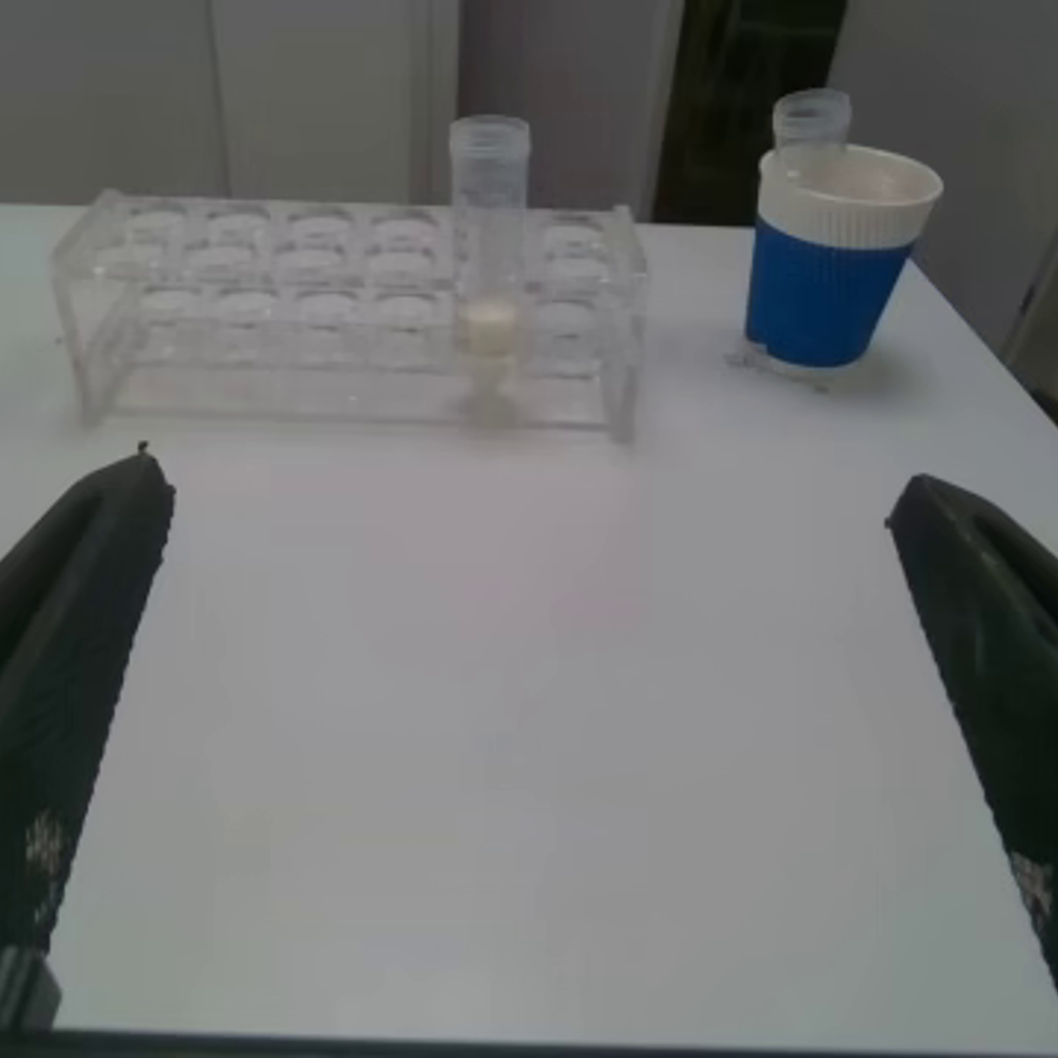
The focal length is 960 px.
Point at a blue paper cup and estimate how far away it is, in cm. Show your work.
Position in the image: (847, 210)
Edges: (832, 369), (855, 147)
Size in the image = sqrt((855 - 832)**2 + (369 - 147)**2) = 223 px
True size ~ 9.9 cm
Depth = focal length * true size / size in the image = 960 * 9.9 / 223 = 42.6 cm
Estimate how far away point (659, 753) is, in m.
0.286
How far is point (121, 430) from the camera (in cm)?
41.0
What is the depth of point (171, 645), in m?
0.316
